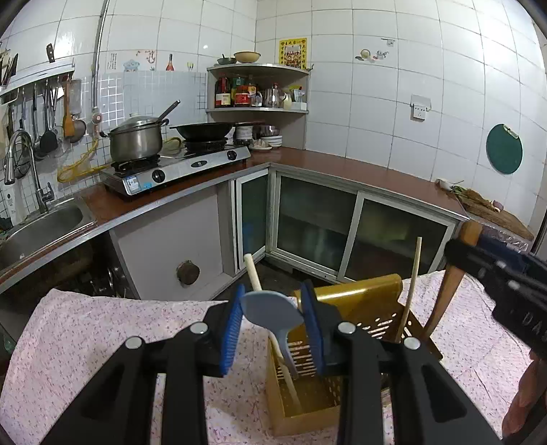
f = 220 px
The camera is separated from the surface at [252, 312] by 11.1 centimeters.
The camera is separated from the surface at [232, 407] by 19.1 centimeters.
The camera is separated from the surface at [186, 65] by 110.6 centimeters.
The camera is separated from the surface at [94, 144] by 80.9 centimeters.
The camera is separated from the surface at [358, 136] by 141.5 centimeters.
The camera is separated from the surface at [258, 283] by 16.0 centimeters.
